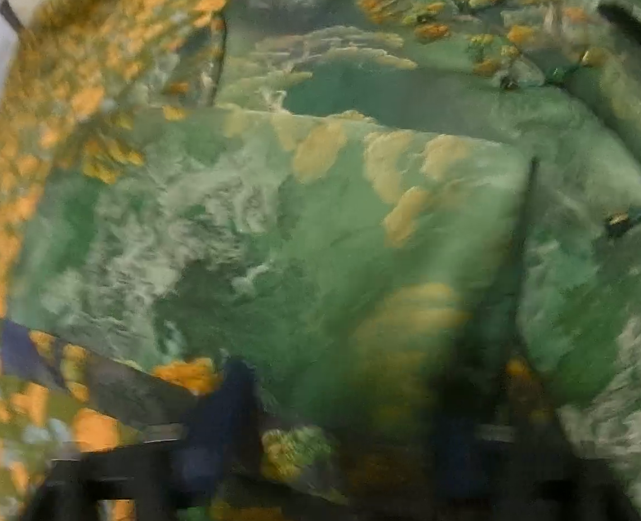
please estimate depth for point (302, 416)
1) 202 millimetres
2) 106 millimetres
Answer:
2) 106 millimetres
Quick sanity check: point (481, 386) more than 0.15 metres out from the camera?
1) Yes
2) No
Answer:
2) No
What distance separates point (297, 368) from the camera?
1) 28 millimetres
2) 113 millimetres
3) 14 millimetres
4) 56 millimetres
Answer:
2) 113 millimetres
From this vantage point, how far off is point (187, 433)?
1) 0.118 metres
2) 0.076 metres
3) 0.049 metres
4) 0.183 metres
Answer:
2) 0.076 metres
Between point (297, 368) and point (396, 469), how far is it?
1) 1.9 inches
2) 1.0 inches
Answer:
1) 1.9 inches
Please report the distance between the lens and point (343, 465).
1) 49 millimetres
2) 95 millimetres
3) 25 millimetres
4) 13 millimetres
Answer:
2) 95 millimetres
